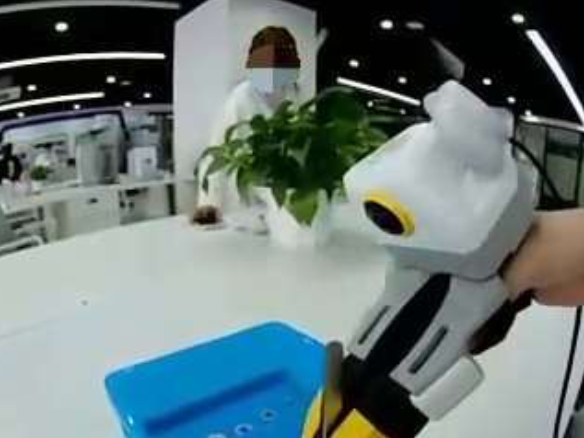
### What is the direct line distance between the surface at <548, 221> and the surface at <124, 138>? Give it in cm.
518.9 cm

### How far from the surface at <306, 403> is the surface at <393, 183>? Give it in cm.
22.4 cm

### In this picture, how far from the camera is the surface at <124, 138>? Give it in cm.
469.9 cm

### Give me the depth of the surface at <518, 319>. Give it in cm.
49.3 cm

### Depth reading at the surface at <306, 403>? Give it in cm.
30.3 cm

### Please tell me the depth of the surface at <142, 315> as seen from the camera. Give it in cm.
47.9 cm

